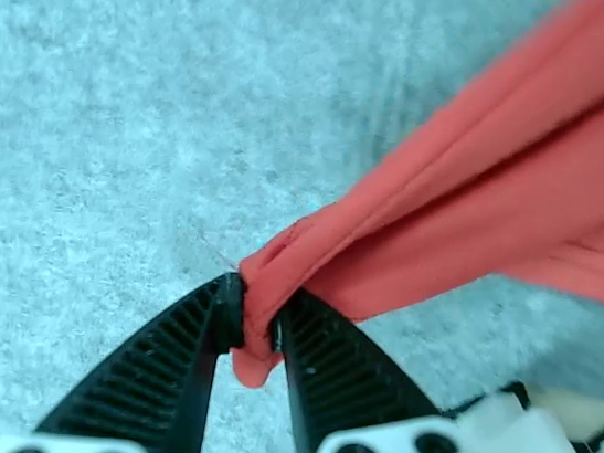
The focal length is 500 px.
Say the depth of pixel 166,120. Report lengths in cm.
roughly 18.1 centimeters
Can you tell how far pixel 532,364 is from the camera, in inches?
roughly 7.7 inches
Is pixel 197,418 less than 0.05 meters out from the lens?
no
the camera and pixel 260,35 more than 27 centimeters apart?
no
